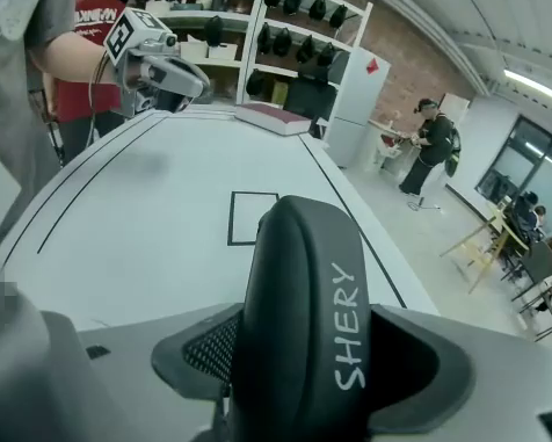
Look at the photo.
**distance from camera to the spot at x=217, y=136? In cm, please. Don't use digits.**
forty-one centimetres

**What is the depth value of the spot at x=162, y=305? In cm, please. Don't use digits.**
thirteen centimetres

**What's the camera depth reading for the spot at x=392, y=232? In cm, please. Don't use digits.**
one hundred fifty centimetres

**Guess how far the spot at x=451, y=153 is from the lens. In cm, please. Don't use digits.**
one hundred fifty centimetres

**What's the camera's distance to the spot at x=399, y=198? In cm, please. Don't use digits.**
two hundred four centimetres

